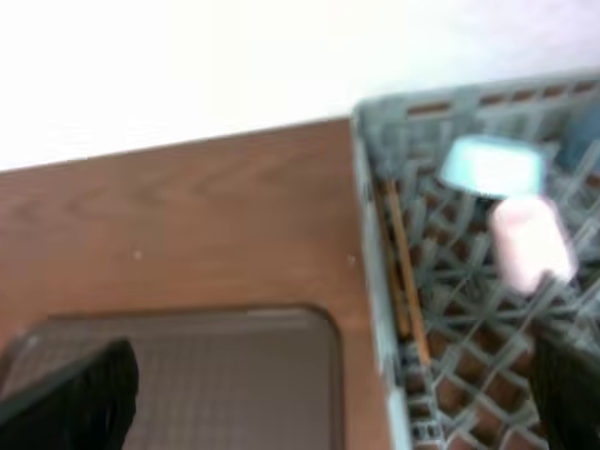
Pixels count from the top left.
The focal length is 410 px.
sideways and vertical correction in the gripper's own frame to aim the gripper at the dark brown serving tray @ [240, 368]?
left by 0.095 meters, down by 0.265 meters
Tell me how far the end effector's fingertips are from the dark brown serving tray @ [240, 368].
0.392 meters
